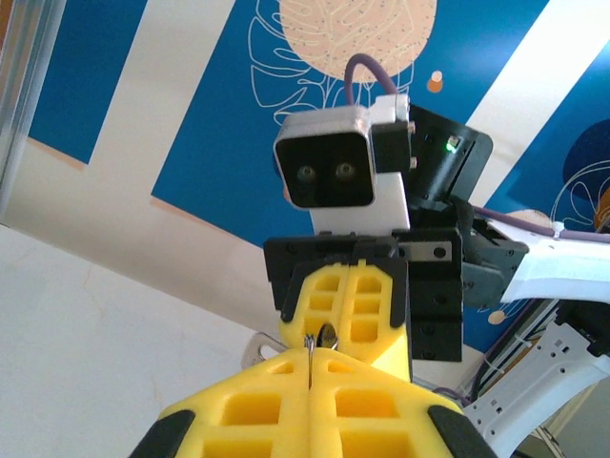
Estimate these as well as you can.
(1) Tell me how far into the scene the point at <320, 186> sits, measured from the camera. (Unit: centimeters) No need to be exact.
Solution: Roughly 18 centimeters
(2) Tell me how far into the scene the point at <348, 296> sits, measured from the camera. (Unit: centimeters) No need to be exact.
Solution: Roughly 16 centimeters
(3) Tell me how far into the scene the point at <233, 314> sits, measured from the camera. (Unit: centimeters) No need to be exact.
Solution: Roughly 76 centimeters
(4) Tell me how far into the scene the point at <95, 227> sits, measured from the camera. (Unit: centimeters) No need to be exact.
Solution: Roughly 67 centimeters
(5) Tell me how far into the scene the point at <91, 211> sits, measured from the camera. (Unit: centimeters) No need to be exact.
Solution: Roughly 66 centimeters
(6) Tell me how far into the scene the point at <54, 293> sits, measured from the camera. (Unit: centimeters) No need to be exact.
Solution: Roughly 53 centimeters
